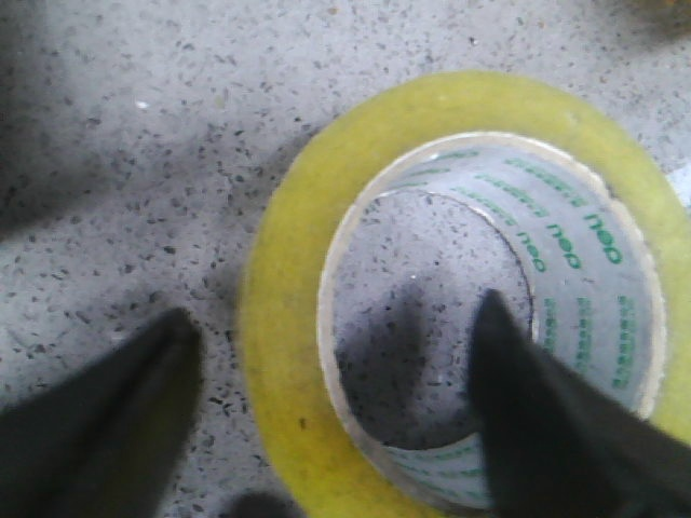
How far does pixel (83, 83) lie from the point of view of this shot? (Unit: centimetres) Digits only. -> 14.3
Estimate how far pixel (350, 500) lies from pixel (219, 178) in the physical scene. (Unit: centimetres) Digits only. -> 8.9
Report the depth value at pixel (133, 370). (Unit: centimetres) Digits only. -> 8.5
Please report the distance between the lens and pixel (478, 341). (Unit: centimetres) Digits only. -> 11.6
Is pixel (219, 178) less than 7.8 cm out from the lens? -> no
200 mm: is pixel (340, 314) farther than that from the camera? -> no
